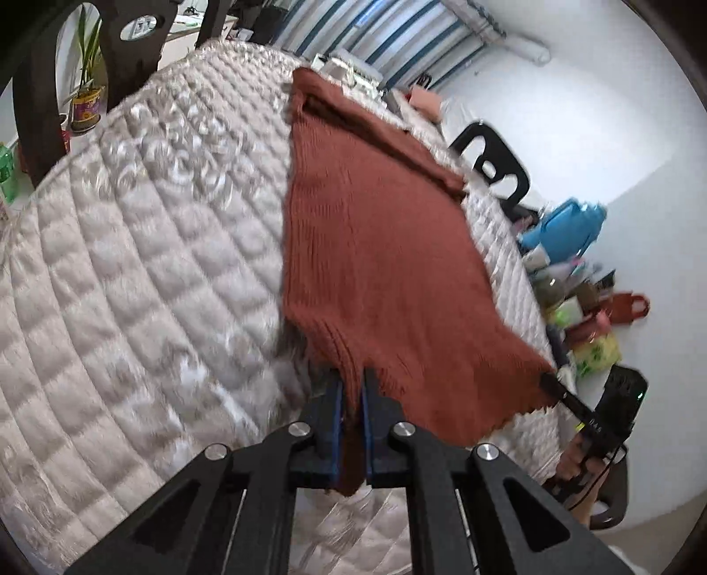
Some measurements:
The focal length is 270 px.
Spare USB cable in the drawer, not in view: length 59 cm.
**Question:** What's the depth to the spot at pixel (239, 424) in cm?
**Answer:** Roughly 12.7 cm.

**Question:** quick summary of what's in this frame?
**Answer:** A black gripper pinches the near edge of a rust-colored ribbed knit garment while a second, hand-held gripper holds another corner of it.

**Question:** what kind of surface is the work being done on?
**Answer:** A shiny, pale quilted cover with a diamond pattern.

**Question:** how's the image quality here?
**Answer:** It's a bit soft, with wide-angle distortion and dark corners.

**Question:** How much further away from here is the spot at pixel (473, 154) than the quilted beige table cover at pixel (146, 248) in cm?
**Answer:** I'd say 62.8 cm.

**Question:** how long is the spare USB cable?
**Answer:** 59 cm

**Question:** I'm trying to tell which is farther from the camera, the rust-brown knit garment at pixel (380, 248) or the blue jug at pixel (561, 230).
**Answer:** The blue jug is further away.

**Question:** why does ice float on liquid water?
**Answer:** Water expands as it freezes, so ice is less dense than the liquid.

